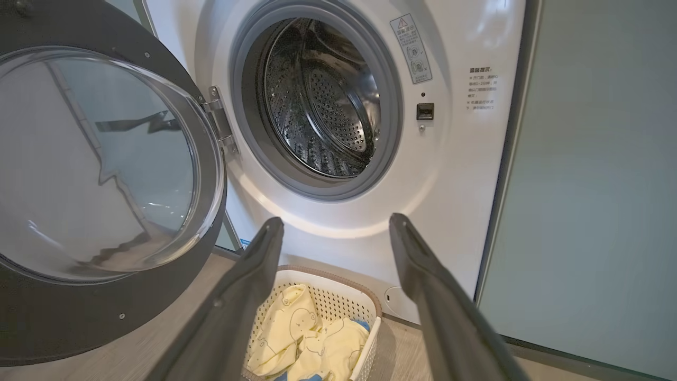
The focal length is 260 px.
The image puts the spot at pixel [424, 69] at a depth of 31.2 cm.
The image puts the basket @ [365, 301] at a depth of 50.6 cm.
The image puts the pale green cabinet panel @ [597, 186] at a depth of 27.7 cm.
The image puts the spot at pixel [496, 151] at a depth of 30.7 cm.
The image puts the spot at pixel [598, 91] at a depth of 23.8 cm.
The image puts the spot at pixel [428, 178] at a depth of 38.0 cm.
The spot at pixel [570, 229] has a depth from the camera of 31.3 cm.
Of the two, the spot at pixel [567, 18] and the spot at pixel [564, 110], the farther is the spot at pixel [564, 110].
